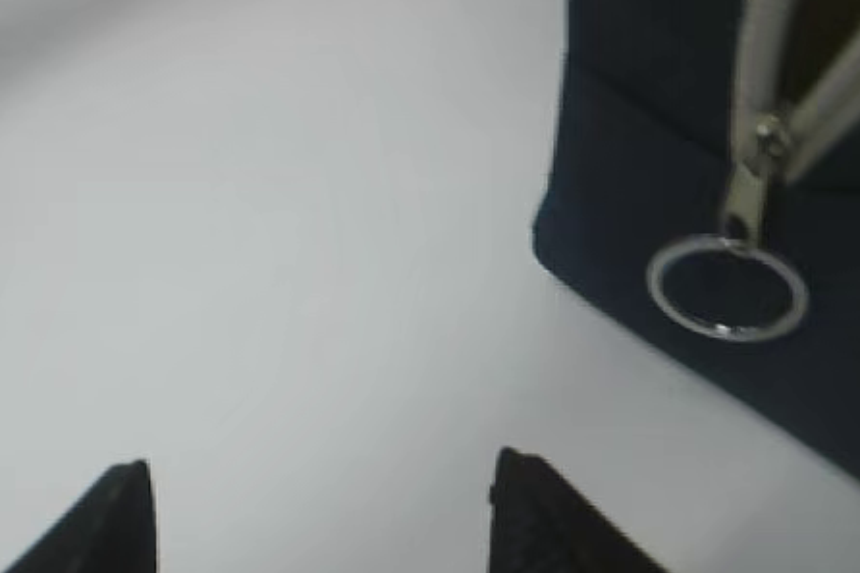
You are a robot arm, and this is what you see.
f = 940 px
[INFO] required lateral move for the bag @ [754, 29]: Right.
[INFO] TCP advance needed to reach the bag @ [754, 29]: 0.058 m.
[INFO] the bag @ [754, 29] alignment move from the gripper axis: Right: 0.072 m and up: 0.052 m.
